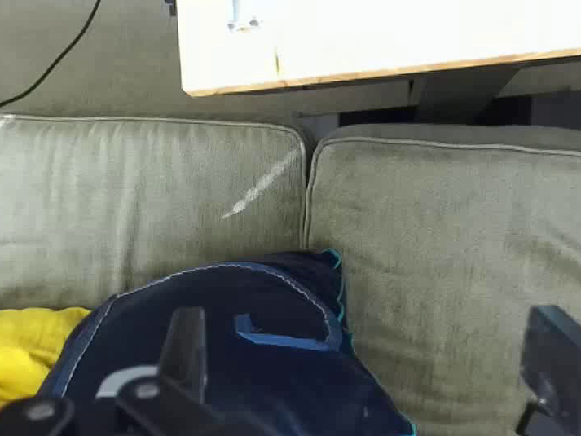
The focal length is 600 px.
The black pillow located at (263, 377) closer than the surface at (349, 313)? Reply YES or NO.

YES.

